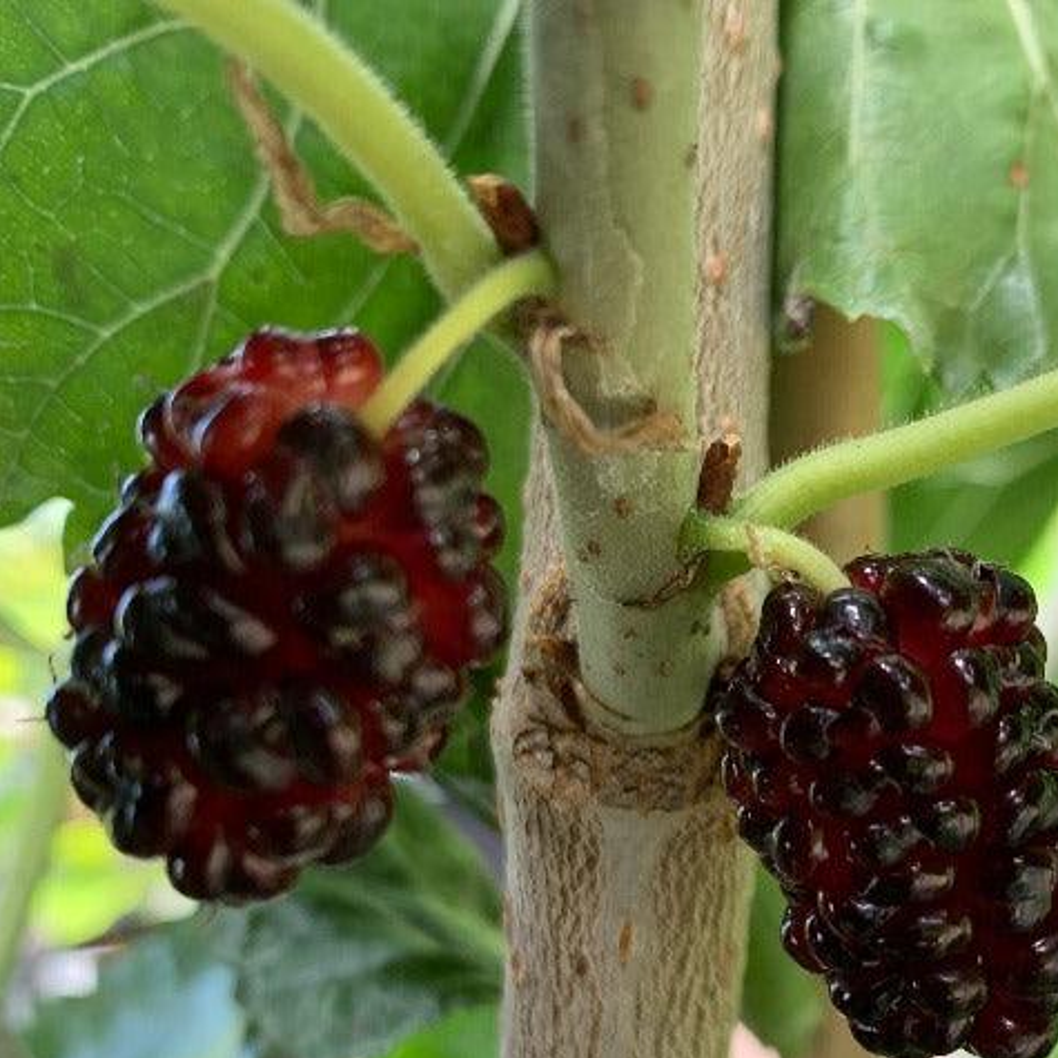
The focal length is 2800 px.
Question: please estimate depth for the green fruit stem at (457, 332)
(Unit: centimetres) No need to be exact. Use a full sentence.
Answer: From the viewpoint of this photo, the green fruit stem at (457, 332) is 11 centimetres away.

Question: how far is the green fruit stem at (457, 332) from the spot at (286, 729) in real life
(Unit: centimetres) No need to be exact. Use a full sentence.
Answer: The Euclidean distance from the spot at (286, 729) to the green fruit stem at (457, 332) measures 2 centimetres.

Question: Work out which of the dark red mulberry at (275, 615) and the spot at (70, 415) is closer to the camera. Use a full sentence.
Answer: In the depth comparison of the dark red mulberry at (275, 615) and the spot at (70, 415), the closer one is the dark red mulberry at (275, 615).

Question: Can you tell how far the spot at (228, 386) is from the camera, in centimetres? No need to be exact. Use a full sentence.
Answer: The z-distance from the camera to the spot at (228, 386) is 12 centimetres.

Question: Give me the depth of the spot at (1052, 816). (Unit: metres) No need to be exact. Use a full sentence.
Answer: The spot at (1052, 816) appears at a camera distance of 0.13 metres.

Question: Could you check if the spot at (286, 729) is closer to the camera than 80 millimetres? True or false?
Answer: False

